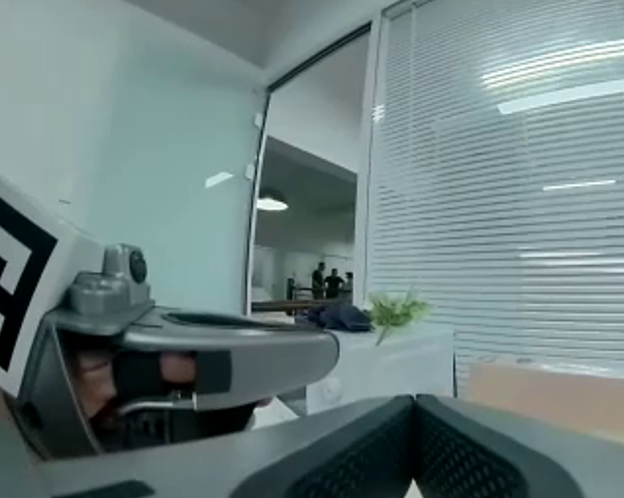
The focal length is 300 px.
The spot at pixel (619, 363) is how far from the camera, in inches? 15.6 inches
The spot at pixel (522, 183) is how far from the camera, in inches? 25.1 inches
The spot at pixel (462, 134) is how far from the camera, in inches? 31.7 inches
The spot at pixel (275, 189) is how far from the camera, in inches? 77.9 inches
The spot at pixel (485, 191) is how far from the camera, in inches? 28.5 inches
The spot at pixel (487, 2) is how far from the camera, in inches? 30.4 inches
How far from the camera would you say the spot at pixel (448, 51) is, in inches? 34.7 inches
